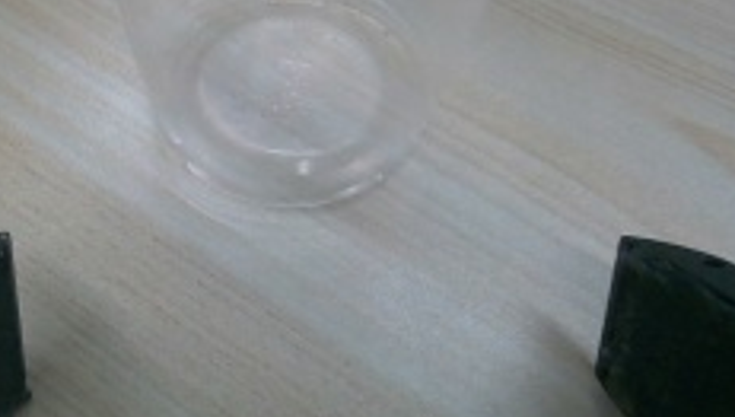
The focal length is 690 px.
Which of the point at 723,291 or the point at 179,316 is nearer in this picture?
the point at 723,291

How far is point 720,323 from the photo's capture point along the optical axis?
7.5 cm

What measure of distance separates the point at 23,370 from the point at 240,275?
0.115ft

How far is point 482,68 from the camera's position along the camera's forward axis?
135 millimetres

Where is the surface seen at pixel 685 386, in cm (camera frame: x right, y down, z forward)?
(3.3, 1.9, 7.9)

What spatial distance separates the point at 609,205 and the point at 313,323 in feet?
0.177

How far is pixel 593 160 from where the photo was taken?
0.127 meters

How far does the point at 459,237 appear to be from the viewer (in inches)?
4.57

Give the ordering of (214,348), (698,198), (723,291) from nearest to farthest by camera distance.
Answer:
(723,291) < (214,348) < (698,198)

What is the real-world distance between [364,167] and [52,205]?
52 millimetres

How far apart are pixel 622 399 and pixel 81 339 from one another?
7.8cm

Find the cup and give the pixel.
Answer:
(297, 49)

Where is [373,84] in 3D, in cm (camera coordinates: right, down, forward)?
(0.0, -1.7, 9.4)

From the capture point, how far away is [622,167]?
0.417ft

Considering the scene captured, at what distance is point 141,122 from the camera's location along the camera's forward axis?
11.8 centimetres

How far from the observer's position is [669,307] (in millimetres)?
81

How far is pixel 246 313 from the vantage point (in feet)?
0.340

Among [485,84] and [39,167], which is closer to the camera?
[39,167]
